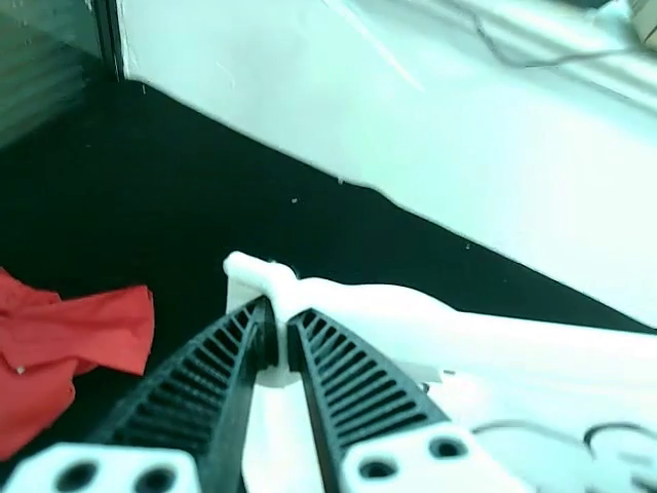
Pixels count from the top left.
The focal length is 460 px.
Looking through the camera, the spot at pixel 198,350 is about 4.1 inches away.
Measured from the camera, the spot at pixel 393,445 is 3.0 inches away.
Of the spot at pixel 179,392 and the spot at pixel 389,479, the camera is closer to the spot at pixel 389,479.
Taking depth into account, the spot at pixel 433,427 and the spot at pixel 393,445 are 0.3 inches apart.
